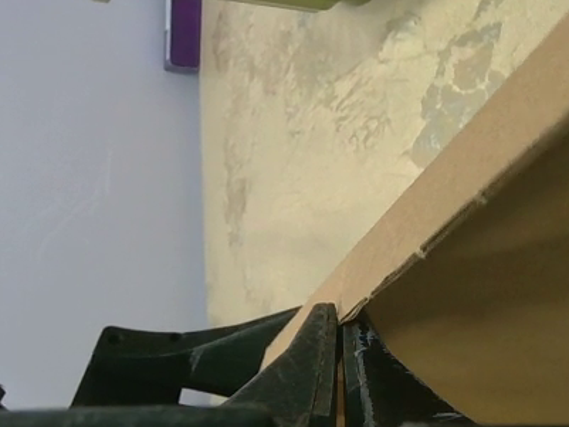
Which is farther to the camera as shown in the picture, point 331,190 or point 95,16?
point 95,16

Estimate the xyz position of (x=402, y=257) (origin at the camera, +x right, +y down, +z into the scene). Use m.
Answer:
(0.022, 0.008, 0.104)

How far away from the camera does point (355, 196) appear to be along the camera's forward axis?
385 mm

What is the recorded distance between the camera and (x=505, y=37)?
0.840ft

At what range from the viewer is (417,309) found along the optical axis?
0.121 meters

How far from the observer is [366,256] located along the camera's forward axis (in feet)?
0.408

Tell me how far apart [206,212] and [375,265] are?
2.114ft

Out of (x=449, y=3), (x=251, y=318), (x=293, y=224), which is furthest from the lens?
(x=251, y=318)

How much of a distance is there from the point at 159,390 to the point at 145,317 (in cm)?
48.9

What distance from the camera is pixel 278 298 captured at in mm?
511

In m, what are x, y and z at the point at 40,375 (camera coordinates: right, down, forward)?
(-0.298, 0.199, 0.705)

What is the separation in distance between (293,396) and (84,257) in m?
0.709

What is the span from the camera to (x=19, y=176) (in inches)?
28.77

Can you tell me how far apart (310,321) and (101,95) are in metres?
0.722

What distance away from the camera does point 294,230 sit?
1.580 ft

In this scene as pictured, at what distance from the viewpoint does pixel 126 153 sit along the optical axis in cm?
78.3

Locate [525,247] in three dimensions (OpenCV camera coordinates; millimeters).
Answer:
(45, 6, 100)

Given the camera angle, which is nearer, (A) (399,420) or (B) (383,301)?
(A) (399,420)

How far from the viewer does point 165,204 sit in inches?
31.14

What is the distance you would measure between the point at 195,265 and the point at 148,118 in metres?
0.213

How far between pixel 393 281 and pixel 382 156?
252mm

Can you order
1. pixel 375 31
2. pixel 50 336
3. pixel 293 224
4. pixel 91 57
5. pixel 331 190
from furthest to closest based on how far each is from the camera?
pixel 91 57 > pixel 50 336 > pixel 293 224 > pixel 331 190 > pixel 375 31

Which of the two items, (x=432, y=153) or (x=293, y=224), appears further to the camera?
(x=293, y=224)
